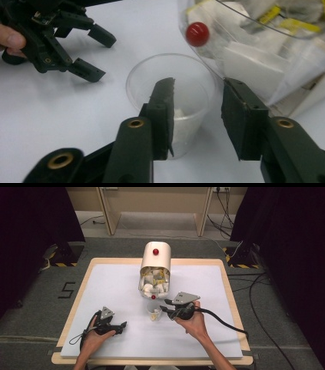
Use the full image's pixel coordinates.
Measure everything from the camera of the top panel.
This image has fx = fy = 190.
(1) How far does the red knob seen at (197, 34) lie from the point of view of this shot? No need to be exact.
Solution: Estimated at 13 cm.
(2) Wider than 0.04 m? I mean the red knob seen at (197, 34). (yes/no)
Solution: no
